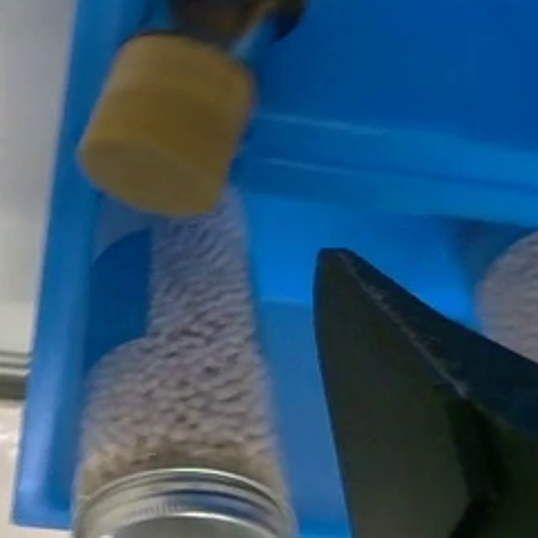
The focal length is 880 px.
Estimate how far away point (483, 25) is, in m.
0.25
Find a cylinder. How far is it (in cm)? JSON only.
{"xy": [184, 527], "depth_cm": 21.1}
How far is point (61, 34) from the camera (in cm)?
30.4
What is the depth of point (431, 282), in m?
0.36
